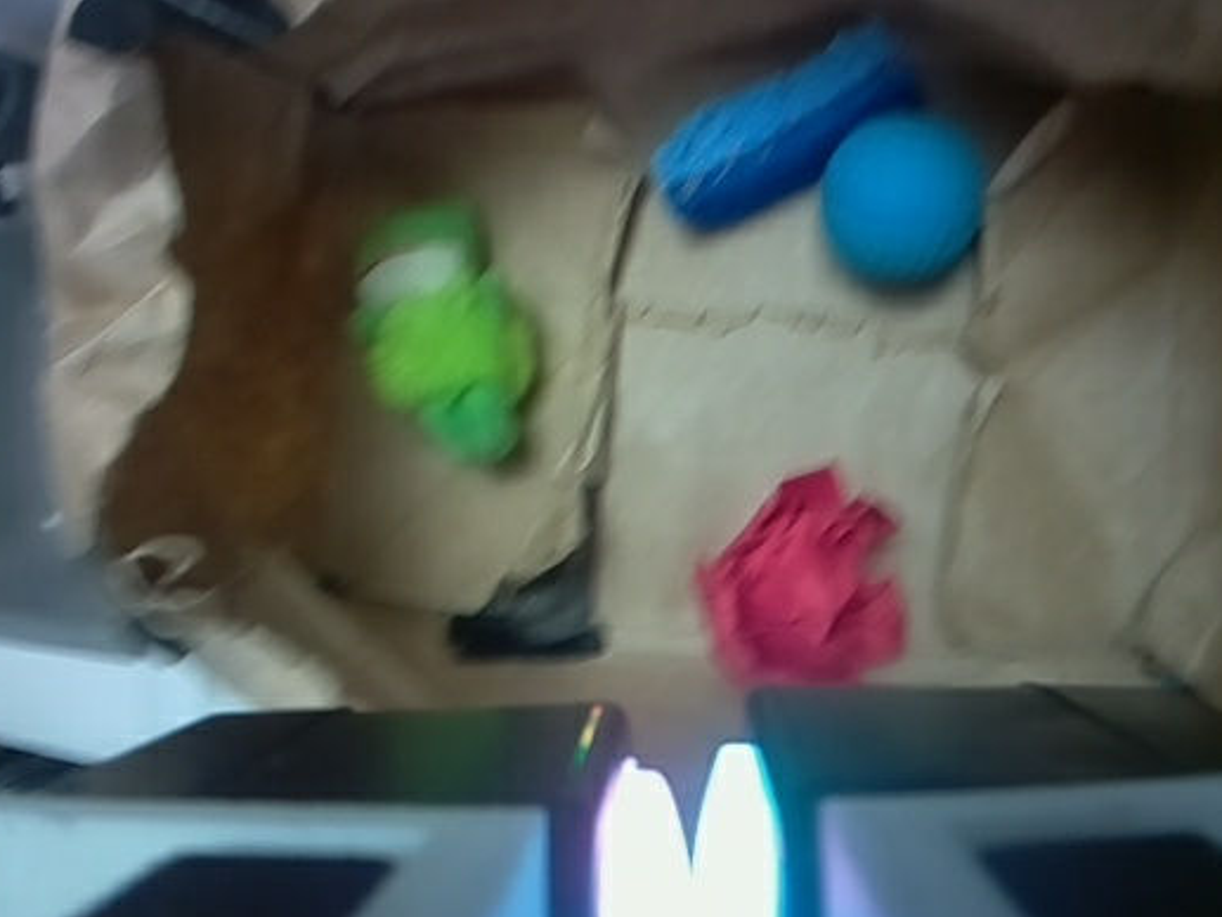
Horizontally speaking, does the red paper at (795, 613) need to move left or right to be in the middle of the image? -> left
Horizontally in the image, is the blue sponge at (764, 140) on the left or the right of the green plush toy? -> right
Up or down in the image: which way must the red paper at (795, 613) move to reach the blue ball? -> up
The red paper at (795, 613) stays where it is. Does the blue sponge need to move up or down in the image to get there? -> down
